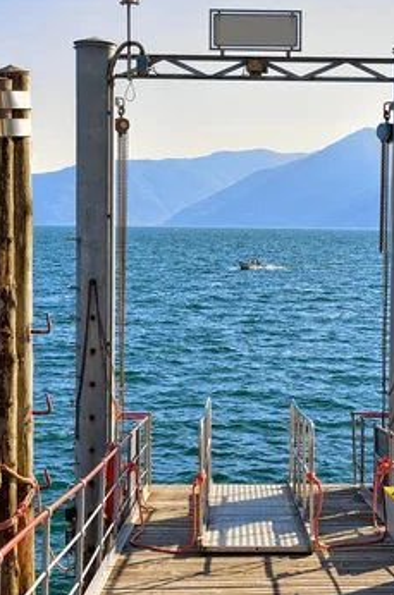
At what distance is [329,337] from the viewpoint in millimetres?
47757

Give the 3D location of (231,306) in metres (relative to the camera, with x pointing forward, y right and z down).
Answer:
(64.47, 2.25, 0.61)

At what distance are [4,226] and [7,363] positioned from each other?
1329 mm

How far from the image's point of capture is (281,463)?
23202mm

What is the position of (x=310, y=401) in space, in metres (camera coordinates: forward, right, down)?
(31.22, 3.59, 3.29)

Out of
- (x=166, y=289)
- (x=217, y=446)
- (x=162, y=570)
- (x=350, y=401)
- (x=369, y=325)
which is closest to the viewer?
(x=162, y=570)

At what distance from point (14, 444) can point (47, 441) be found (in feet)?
51.1

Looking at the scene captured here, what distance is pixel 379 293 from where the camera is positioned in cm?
7743

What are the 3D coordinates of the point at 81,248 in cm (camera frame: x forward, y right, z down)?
(1203, -139, -60)

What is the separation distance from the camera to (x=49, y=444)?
24638mm

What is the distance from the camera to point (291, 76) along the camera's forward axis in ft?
41.1

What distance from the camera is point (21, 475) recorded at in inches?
391

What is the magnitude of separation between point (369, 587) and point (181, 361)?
30.3m

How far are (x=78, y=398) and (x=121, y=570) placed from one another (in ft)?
7.78

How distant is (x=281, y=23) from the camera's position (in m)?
12.3

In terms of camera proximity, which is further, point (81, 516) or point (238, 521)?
point (238, 521)

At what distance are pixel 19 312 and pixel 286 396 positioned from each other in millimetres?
23023

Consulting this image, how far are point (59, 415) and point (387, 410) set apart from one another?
1692 cm

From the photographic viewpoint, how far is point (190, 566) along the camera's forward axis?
10697 millimetres

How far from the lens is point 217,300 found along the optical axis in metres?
69.8

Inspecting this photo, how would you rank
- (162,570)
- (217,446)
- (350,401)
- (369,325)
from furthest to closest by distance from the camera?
(369,325)
(350,401)
(217,446)
(162,570)

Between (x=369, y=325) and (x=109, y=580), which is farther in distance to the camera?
(x=369, y=325)

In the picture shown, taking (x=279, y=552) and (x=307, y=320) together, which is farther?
(x=307, y=320)
